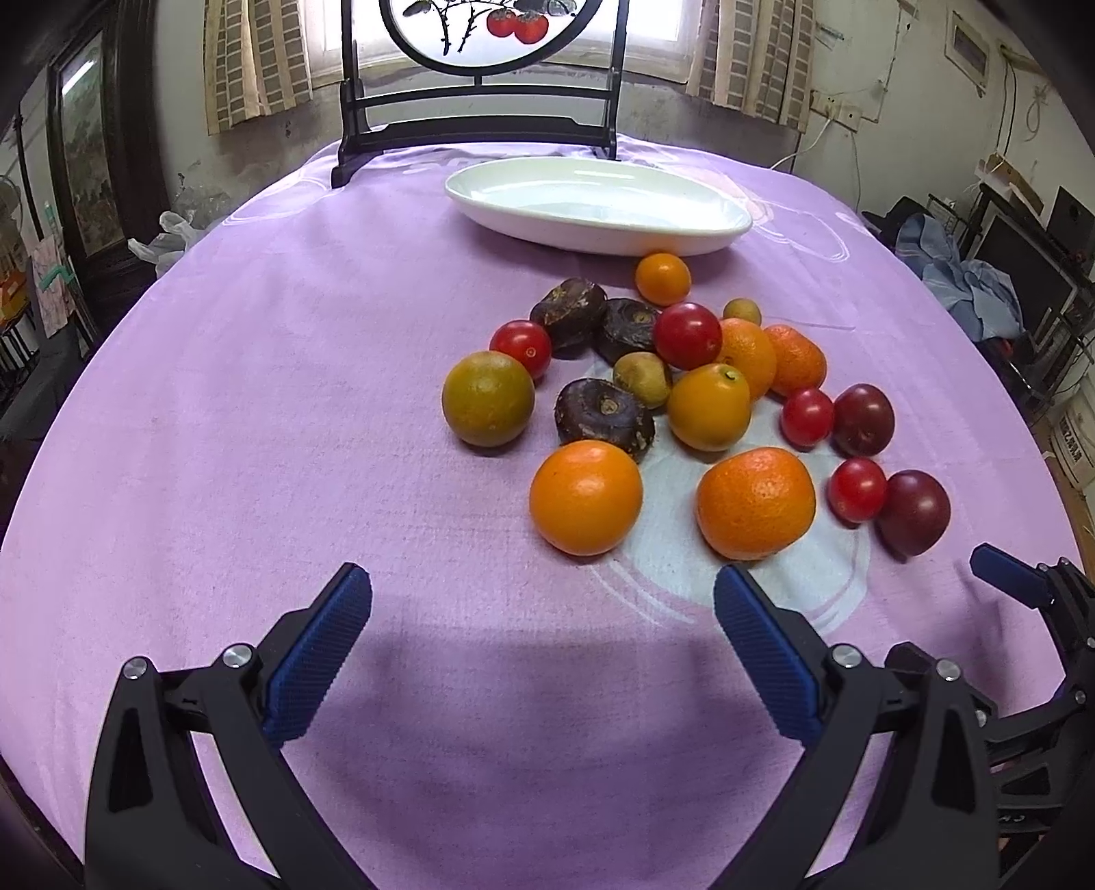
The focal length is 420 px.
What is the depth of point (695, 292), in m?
0.264
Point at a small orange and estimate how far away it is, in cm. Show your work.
Pixel: (587, 489)
Edges: (552, 544), (620, 449)
Span in the image = sqrt((620 - 552)^2 + (544 - 449)^2) = 117 px
Actual span: about 3.8 cm
Distance = focal length * actual span / span in the image = 420 * 3.8 / 117 = 13.6 cm
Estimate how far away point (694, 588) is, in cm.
14.0
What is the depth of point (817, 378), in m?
0.187
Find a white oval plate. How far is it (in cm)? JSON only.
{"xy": [587, 205], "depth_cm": 33.8}
